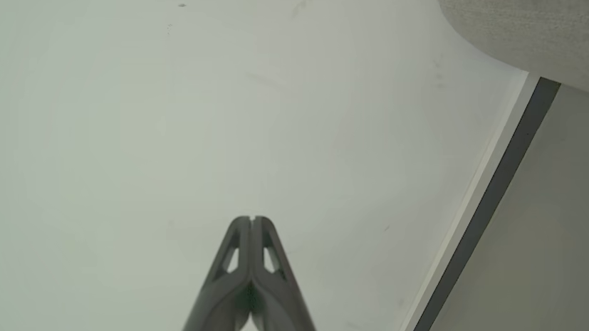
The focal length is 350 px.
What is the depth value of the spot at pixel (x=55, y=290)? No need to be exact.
25 inches
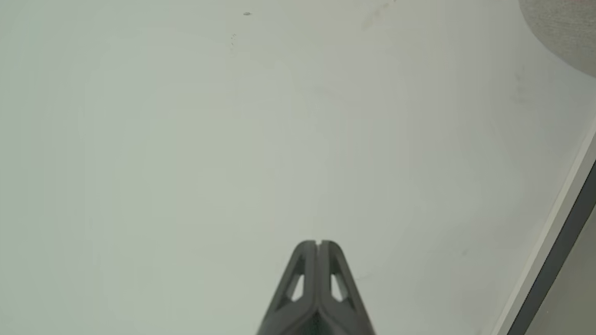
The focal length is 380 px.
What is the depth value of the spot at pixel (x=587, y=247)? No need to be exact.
23 inches
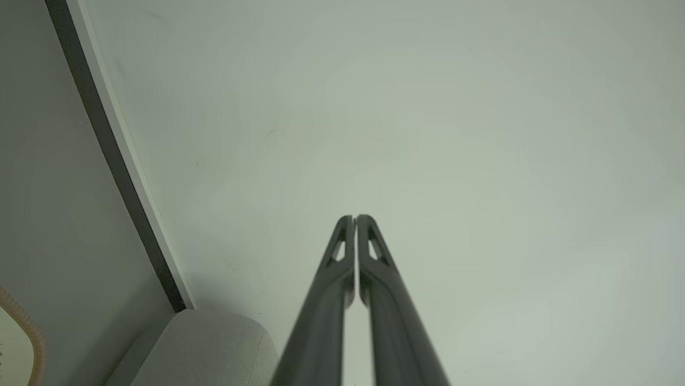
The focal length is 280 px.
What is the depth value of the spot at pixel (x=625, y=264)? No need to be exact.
25 inches
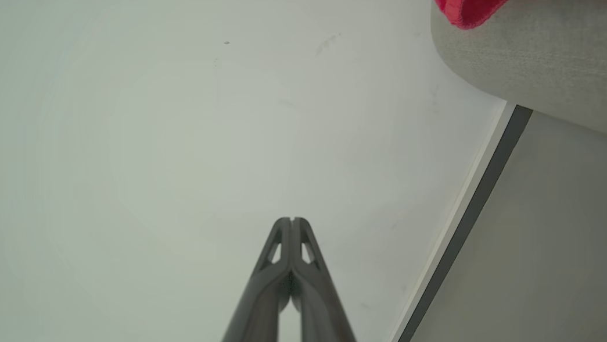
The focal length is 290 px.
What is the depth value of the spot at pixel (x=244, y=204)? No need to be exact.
24 inches
